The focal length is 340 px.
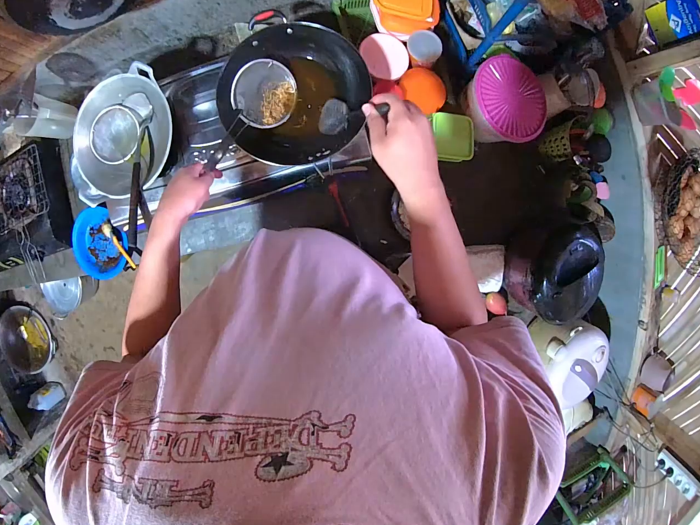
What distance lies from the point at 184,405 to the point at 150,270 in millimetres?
297

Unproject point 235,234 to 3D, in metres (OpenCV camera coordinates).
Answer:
(-0.311, -0.076, 0.885)

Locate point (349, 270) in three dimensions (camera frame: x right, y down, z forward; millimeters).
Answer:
(-1, 9, 403)

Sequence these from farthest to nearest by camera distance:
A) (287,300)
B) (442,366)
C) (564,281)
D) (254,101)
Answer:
(564,281) > (254,101) > (287,300) > (442,366)

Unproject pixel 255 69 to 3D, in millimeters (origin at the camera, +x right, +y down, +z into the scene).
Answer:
(-187, -407, 610)

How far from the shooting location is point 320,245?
0.444 m

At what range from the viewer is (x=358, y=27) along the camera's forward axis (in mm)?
774

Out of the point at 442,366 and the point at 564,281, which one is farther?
the point at 564,281

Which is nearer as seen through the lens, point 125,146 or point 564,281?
point 125,146

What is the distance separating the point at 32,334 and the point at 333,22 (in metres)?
2.300

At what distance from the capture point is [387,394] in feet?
0.828

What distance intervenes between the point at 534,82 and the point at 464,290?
590mm

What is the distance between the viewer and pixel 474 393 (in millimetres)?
262

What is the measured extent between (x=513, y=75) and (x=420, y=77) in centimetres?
24.5

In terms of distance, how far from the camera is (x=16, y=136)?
2.078ft

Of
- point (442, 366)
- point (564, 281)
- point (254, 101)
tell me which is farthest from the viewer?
point (564, 281)

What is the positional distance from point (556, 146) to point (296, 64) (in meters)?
0.731

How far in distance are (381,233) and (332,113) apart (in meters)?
0.358

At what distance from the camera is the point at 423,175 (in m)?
0.412

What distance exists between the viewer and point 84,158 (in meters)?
0.606

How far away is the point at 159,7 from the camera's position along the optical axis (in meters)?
0.512

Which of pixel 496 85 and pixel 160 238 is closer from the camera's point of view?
pixel 160 238

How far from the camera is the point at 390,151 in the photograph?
41.1cm
